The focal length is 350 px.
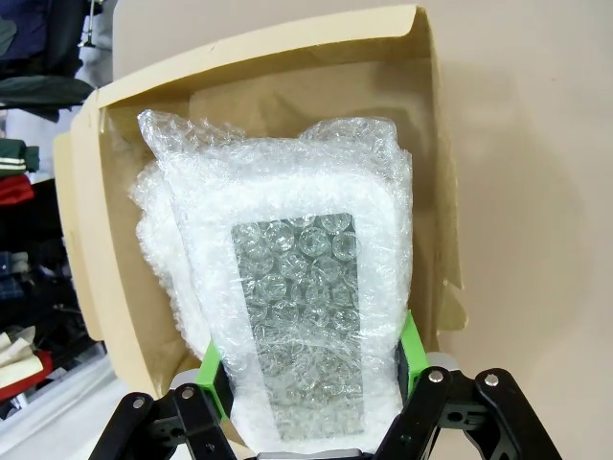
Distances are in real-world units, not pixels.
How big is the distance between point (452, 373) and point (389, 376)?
30 mm

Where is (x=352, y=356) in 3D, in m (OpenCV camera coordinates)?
(0.016, 0.044, 0.121)

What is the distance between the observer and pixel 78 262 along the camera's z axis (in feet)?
1.043

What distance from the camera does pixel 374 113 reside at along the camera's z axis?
19.7 centimetres

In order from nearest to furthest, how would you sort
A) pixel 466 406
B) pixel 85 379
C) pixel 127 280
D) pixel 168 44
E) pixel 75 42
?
1. pixel 466 406
2. pixel 127 280
3. pixel 168 44
4. pixel 75 42
5. pixel 85 379

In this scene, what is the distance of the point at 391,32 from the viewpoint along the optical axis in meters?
0.103

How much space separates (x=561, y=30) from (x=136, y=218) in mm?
291

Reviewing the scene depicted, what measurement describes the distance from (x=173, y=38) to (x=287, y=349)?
26.0 cm

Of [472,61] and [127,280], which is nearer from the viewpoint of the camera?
[472,61]

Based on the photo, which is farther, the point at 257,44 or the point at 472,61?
the point at 472,61

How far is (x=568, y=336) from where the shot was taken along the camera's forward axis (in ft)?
0.597

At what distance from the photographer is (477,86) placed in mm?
172

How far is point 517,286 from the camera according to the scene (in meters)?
0.190

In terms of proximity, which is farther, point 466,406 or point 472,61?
point 472,61

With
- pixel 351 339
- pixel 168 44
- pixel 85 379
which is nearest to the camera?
pixel 351 339

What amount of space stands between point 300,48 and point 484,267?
0.164m

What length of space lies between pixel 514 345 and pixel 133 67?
1.259 feet

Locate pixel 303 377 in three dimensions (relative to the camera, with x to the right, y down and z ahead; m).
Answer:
(-0.002, 0.053, 0.124)

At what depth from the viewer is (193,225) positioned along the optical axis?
104 mm

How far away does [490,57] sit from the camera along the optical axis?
6.43 inches

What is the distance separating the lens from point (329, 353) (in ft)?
0.394

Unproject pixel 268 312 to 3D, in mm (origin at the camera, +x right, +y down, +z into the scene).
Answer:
(-13, 26, 114)

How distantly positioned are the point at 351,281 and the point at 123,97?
15.4cm
